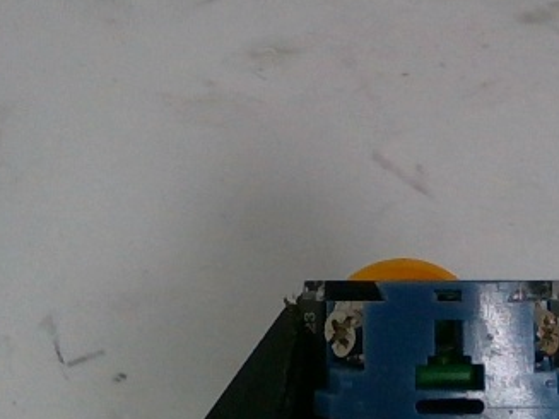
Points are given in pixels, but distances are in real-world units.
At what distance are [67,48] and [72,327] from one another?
18.5 centimetres

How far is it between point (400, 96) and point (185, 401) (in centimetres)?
21.1

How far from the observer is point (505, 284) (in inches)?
3.28

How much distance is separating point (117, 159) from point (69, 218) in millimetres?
42

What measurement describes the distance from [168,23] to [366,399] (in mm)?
397

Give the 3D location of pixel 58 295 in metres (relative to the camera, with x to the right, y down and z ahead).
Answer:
(-0.106, 0.041, 0.349)

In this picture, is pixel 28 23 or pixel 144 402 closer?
pixel 144 402

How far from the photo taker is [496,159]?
381 millimetres

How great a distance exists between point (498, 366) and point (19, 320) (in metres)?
0.30

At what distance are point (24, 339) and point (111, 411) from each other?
5.7 centimetres

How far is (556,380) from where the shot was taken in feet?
0.27

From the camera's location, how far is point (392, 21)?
43.9 centimetres

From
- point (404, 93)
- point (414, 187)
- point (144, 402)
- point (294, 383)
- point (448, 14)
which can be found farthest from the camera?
point (448, 14)

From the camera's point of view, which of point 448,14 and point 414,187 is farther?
point 448,14

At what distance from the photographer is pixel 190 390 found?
322mm

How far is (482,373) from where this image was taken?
0.270ft

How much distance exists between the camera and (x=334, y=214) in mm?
367

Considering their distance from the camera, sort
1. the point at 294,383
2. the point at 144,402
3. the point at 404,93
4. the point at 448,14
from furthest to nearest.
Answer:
the point at 448,14
the point at 404,93
the point at 144,402
the point at 294,383

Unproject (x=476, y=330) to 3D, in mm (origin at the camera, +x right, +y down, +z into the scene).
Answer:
(24, 15, 83)

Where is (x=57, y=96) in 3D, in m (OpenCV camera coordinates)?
(-0.129, -0.067, 0.414)

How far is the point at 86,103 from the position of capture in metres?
0.41

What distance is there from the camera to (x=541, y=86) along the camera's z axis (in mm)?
407
